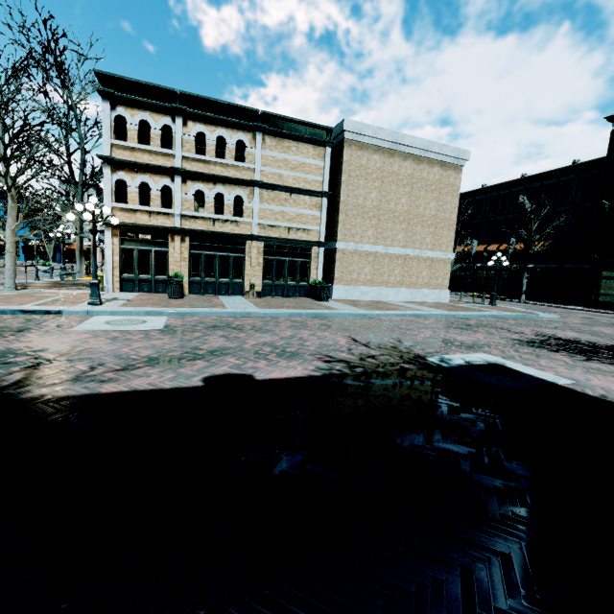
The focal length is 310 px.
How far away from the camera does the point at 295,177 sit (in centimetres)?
1730

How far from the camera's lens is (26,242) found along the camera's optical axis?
5147cm

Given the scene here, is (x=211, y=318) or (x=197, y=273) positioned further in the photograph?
(x=197, y=273)

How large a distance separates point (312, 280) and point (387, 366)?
12220mm

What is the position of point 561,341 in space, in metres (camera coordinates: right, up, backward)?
(8.65, -1.16, -10.42)

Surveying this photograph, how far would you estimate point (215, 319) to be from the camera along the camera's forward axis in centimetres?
1023

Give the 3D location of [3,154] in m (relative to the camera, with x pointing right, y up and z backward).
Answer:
(-11.59, 5.80, -11.72)

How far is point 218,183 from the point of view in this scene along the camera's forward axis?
16.0m

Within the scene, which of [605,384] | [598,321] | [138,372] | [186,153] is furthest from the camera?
[598,321]

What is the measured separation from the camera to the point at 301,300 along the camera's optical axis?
1689 cm

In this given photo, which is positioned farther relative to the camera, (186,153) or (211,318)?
(186,153)

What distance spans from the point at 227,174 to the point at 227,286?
19.3 feet

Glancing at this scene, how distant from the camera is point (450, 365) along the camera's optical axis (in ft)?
21.9

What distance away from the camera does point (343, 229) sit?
18.8 m

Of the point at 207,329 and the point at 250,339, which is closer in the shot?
the point at 250,339

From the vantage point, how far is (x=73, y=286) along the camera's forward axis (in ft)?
55.3

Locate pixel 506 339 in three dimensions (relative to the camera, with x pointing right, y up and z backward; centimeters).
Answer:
(657, -106, -1012)

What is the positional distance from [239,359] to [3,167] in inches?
568

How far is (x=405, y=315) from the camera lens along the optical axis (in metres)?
13.9

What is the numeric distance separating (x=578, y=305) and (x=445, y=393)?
107 ft

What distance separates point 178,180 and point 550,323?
1938cm

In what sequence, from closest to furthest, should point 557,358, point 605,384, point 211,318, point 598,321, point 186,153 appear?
point 605,384 < point 557,358 < point 211,318 < point 186,153 < point 598,321

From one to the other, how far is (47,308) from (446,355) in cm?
1174
